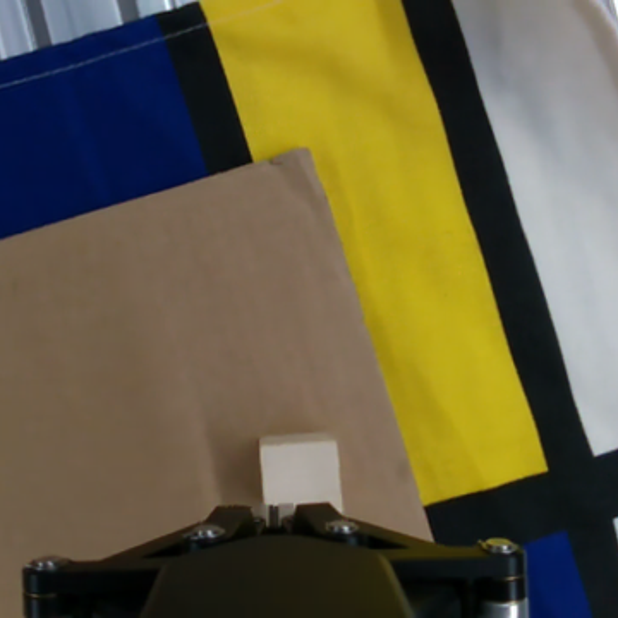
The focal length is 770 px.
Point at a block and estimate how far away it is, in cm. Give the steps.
Position in the image: (297, 472)
Opposite edges: (261, 472), (339, 472)
Size in the image = 339 − 261 = 78 px
True size ≈ 3.0 cm
Distance = focal length × true size ÷ size in the image = 770 × 3.0 ÷ 78 = 29.6 cm
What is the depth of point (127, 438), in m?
0.33
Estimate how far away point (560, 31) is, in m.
0.34
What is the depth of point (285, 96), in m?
0.34
